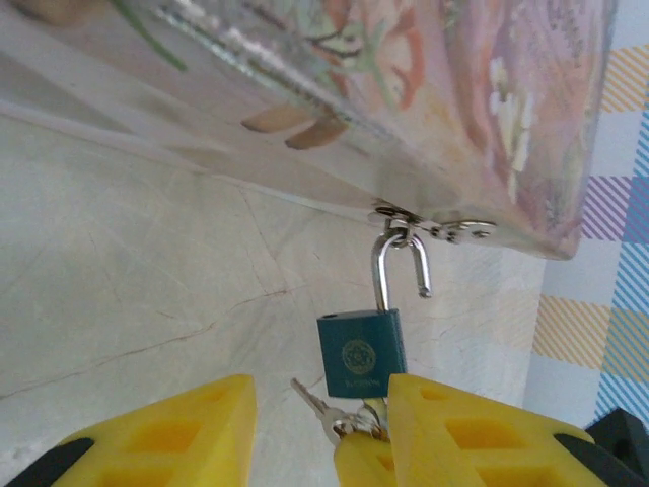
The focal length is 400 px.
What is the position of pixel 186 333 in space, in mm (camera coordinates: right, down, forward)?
(-45, 30, 134)

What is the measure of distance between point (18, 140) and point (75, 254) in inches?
1.20

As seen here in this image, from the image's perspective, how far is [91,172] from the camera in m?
0.106

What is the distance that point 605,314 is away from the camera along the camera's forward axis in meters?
0.532

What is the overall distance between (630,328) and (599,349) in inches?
1.82

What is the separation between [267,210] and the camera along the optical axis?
15.4 cm

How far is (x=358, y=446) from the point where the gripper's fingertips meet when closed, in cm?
3.8

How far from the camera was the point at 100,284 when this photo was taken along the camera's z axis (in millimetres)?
111

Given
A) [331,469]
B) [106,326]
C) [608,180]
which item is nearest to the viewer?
[106,326]

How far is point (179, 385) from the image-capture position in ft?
0.441

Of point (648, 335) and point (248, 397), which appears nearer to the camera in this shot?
point (248, 397)

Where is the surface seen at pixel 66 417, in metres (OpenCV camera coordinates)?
(-0.070, 0.048, 0.109)

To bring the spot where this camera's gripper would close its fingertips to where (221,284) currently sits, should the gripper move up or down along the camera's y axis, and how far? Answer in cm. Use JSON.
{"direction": "up", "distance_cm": 2.1}

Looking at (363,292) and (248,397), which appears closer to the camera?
(248,397)

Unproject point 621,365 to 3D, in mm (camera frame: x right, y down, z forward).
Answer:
(398, 159, 518)

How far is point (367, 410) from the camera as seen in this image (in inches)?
4.87

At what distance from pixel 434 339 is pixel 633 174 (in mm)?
442

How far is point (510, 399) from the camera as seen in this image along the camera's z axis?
47.8 centimetres

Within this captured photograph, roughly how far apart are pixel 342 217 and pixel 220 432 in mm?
134

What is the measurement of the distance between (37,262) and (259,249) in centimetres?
7.2

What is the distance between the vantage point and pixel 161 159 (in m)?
0.117

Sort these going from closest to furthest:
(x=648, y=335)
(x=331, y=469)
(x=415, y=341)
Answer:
1. (x=331, y=469)
2. (x=415, y=341)
3. (x=648, y=335)

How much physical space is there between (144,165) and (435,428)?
0.102m

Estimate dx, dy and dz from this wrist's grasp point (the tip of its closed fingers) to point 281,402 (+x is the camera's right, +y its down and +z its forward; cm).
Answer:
(-1.7, 3.4, 8.1)

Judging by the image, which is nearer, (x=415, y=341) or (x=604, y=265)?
(x=415, y=341)

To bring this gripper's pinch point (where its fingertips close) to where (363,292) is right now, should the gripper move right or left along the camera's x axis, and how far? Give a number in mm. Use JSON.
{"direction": "right", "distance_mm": 23}

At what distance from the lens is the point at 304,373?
0.601ft
